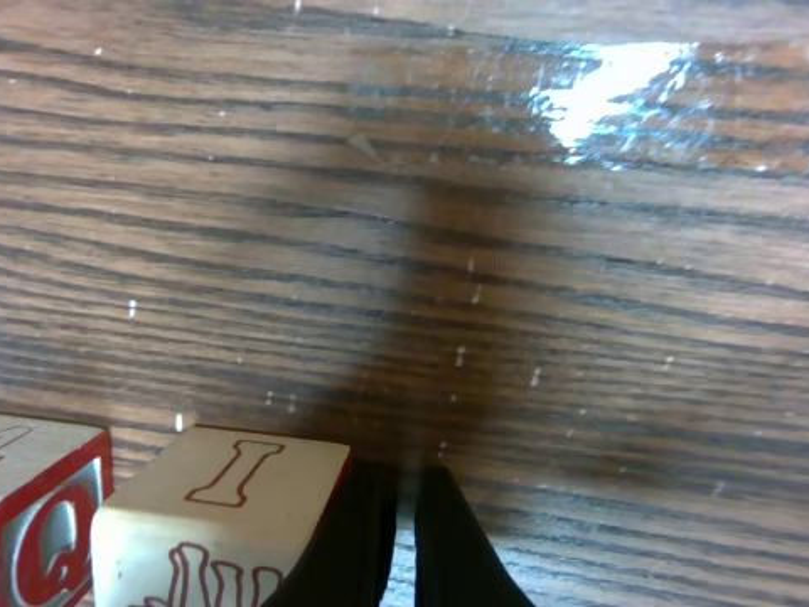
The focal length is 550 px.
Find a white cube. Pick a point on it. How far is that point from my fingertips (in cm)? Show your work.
Where the fingertips would meet: pixel (380, 498), depth ≈ 9.5 cm
White cube: pixel (203, 530), depth ≈ 7.3 cm
Forward = object depth − fingertip depth = 7.3 − 9.5 = -2.2 cm
Right of the fingertips ≈ -2.3 cm
Down from the fingertips ≈ -0.4 cm
Total distance = √(forward² + right² + down²) = √((-2.2)² + (-2.3)² + (-0.4)²) = 3.2 cm
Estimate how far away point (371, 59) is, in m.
0.09
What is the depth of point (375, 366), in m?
0.09
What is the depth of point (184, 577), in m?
0.07
